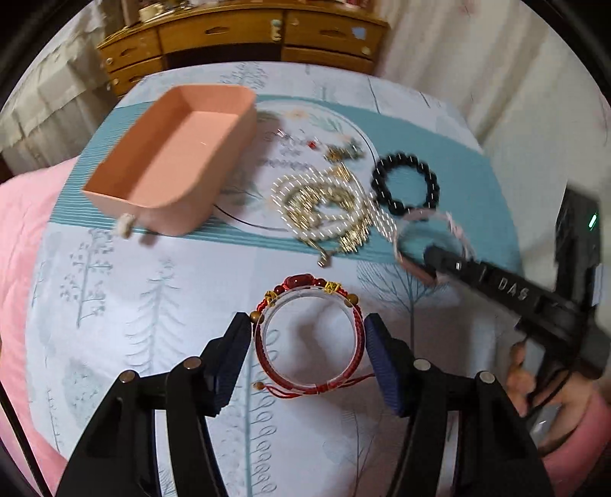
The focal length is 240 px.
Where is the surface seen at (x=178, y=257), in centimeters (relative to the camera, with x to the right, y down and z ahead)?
(-10.7, -0.2, 17.9)

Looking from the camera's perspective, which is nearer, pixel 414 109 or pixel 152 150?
pixel 152 150

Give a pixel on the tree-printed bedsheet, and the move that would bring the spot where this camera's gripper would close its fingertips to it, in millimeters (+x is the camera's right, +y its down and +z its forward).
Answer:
[114, 306], offset (-169, 7, 26)

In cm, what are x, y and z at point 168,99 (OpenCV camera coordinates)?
(-16.8, -19.8, 20.5)

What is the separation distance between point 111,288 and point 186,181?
5.00 inches

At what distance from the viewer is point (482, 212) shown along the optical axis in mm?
240

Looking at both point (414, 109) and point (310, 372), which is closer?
point (310, 372)

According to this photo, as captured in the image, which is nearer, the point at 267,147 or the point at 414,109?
the point at 267,147

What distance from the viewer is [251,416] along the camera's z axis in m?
0.144

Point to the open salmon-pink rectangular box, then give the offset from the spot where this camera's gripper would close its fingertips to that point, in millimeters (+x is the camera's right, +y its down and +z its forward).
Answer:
(171, 161), offset (-144, -142, 81)

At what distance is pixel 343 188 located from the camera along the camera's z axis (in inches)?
8.66

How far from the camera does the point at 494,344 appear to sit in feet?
0.597

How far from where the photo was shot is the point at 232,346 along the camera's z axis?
84 millimetres

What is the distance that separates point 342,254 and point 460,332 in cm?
14.1

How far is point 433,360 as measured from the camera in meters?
0.172

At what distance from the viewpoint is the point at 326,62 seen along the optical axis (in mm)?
644

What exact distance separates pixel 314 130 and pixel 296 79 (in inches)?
5.57

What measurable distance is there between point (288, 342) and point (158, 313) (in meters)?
0.109

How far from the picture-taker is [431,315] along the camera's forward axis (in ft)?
0.611
